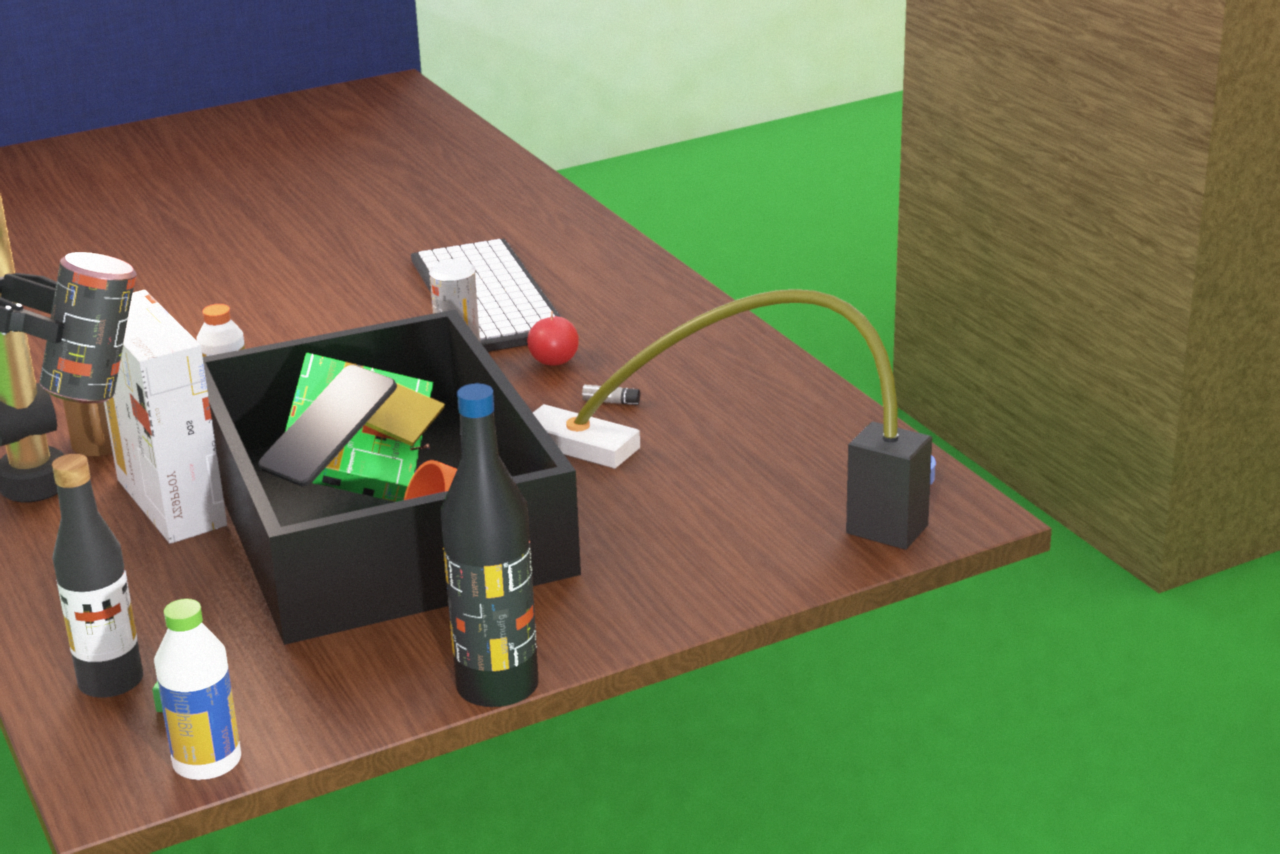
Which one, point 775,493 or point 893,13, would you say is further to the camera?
point 893,13

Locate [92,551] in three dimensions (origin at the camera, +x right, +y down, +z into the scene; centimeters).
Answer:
(-48.4, 11.0, 178.1)

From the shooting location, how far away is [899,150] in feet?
16.201

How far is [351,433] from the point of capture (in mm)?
2034

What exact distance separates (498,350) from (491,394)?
75.4 cm

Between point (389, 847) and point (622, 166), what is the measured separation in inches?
98.58

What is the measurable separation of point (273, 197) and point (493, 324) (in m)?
0.592

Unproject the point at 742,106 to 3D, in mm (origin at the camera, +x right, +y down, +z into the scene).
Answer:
(258, -808, 5085)

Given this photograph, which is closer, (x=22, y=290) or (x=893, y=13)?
(x=22, y=290)

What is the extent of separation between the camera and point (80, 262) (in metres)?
1.772

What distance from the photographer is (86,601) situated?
70.73 inches

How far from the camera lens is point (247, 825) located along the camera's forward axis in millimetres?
2768

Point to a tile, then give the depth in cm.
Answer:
(405, 415), 210.7 cm

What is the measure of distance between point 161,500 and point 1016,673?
1461mm

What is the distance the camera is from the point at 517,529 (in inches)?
68.67

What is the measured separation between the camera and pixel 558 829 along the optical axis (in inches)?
107.94

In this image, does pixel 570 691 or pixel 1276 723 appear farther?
pixel 1276 723

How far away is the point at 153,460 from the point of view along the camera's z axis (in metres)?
2.040

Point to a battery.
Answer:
[616,396]
